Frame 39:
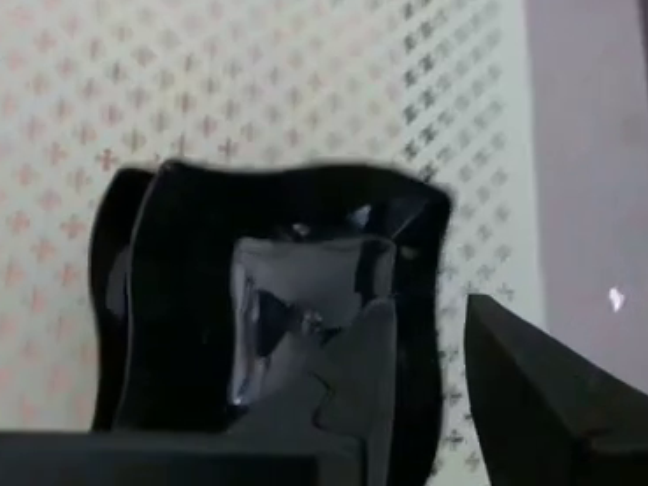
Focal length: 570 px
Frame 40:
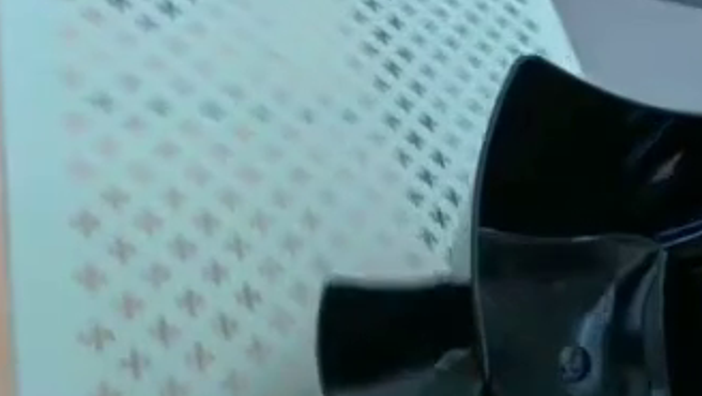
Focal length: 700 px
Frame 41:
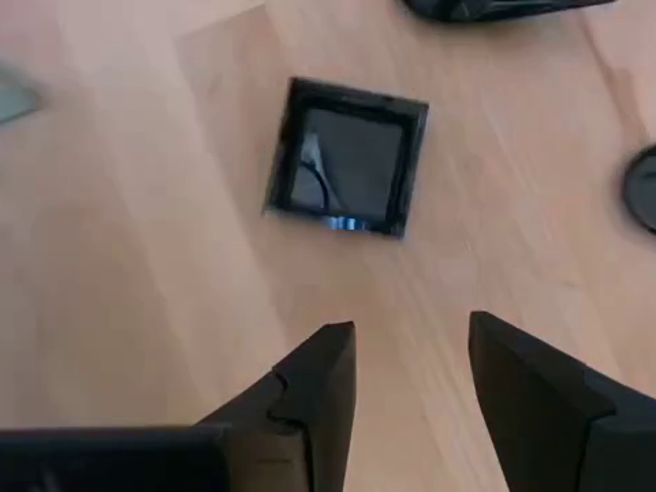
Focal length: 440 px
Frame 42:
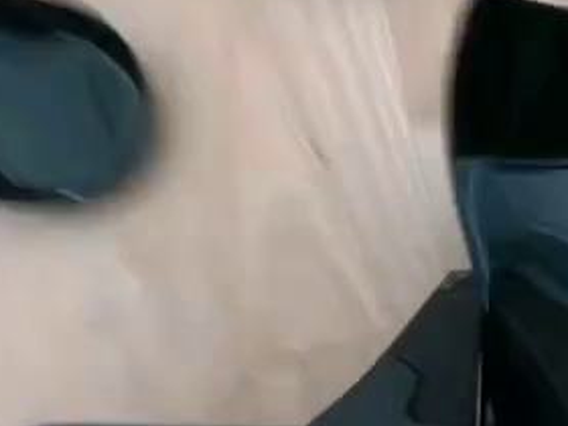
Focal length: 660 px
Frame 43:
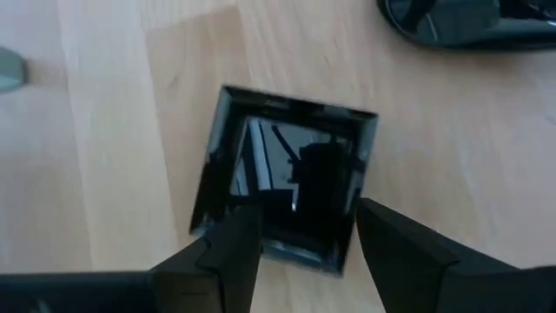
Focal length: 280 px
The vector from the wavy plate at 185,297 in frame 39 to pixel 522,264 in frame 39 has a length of 14 cm.
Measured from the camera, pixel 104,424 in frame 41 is 21 cm away.
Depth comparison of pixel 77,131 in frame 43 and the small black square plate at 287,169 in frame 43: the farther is pixel 77,131 in frame 43.
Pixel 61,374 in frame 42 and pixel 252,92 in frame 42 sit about 8 cm from each other.
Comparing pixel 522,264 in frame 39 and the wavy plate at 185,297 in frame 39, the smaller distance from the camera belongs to the wavy plate at 185,297 in frame 39.
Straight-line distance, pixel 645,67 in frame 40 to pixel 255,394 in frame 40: 231 cm.
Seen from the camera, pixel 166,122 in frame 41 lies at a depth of 22 cm.
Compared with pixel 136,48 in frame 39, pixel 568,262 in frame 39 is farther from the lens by 119 cm.
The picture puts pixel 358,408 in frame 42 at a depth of 6 cm.
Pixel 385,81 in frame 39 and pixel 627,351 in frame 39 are 143 cm apart.
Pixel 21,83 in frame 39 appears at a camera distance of 20 cm.
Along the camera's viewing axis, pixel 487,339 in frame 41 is 9 cm out.
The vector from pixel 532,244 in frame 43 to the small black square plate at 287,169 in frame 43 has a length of 10 cm.
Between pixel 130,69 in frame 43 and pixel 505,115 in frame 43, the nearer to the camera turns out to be pixel 505,115 in frame 43.
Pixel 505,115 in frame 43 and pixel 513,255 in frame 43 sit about 6 cm from each other.
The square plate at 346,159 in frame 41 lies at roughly 21 cm from the camera.
